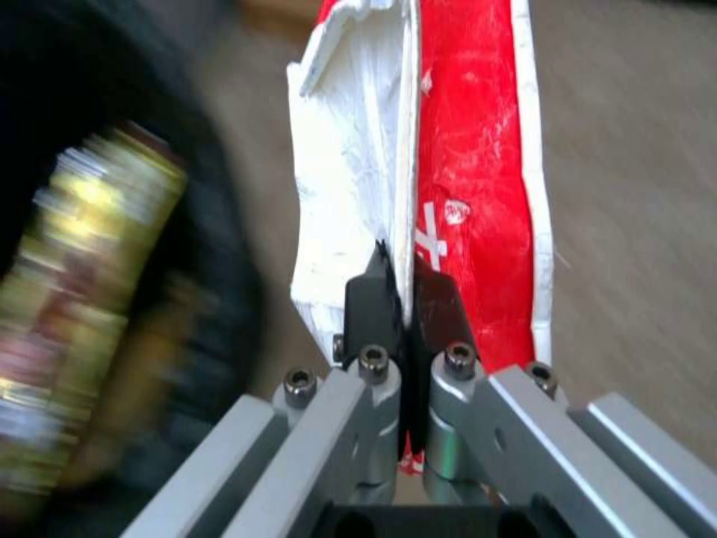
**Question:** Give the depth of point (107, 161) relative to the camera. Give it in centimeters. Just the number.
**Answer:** 26.0

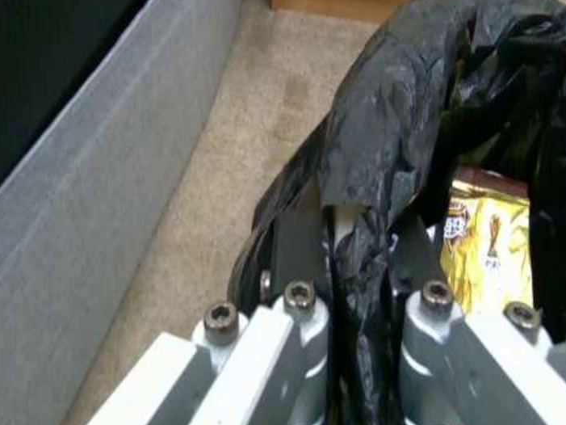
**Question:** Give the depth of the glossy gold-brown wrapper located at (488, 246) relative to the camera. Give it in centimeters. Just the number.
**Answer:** 21.6

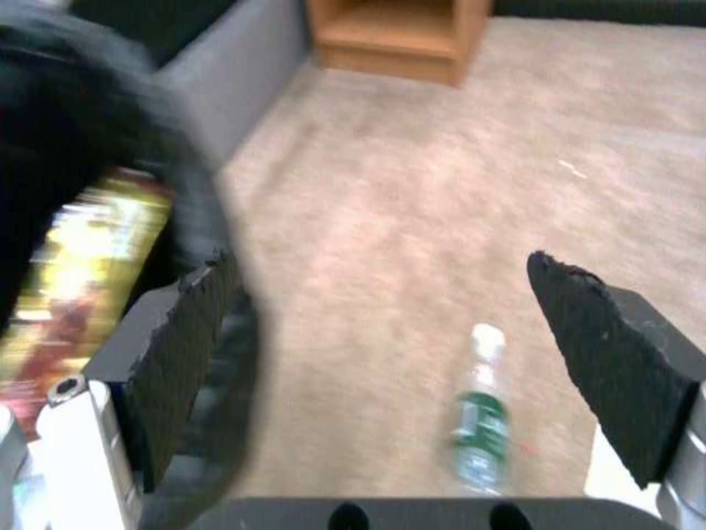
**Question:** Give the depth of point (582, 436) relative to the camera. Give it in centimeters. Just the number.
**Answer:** 42.0

